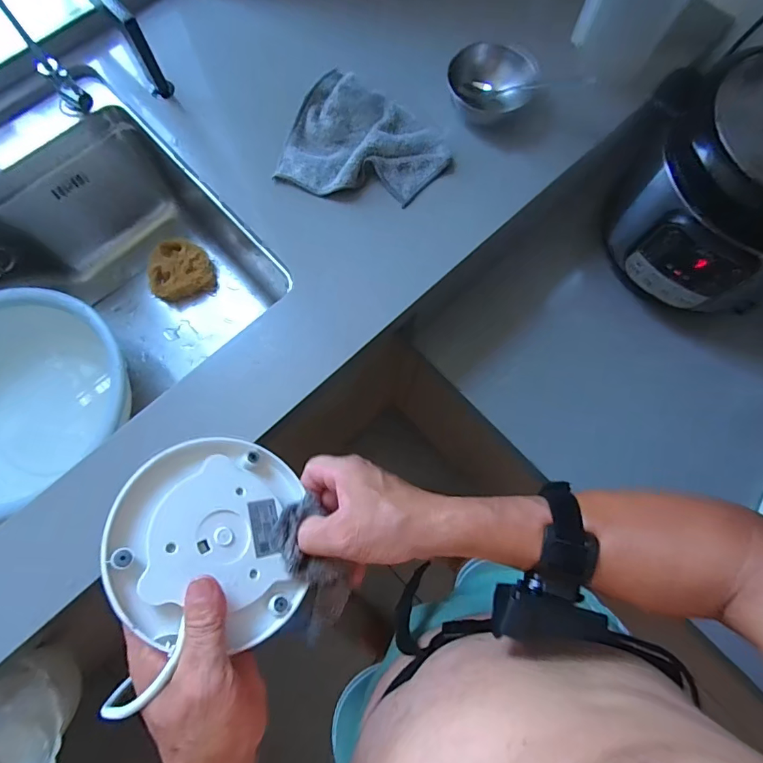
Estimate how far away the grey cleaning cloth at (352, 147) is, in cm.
56.6
